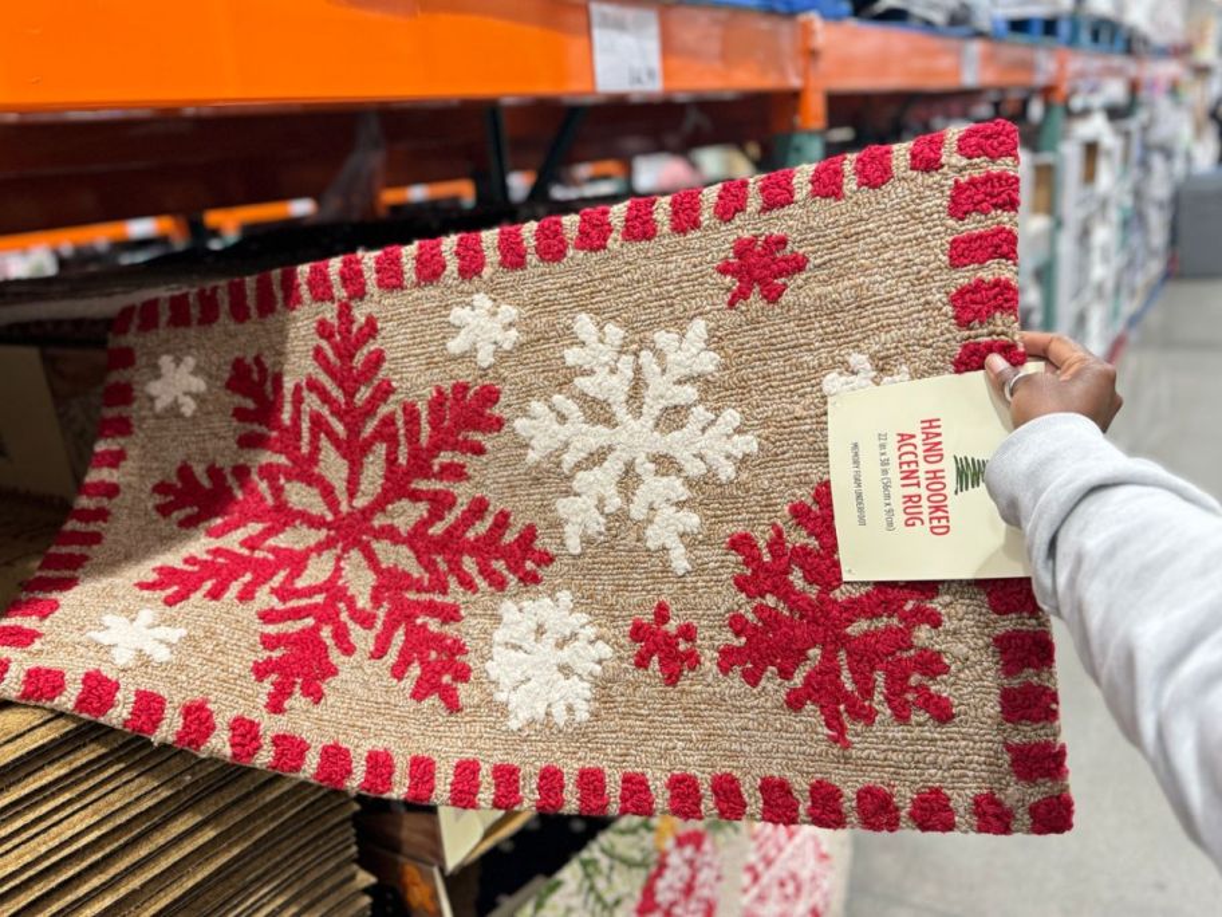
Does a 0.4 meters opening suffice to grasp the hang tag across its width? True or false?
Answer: True.
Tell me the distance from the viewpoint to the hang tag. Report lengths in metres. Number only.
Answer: 1.22
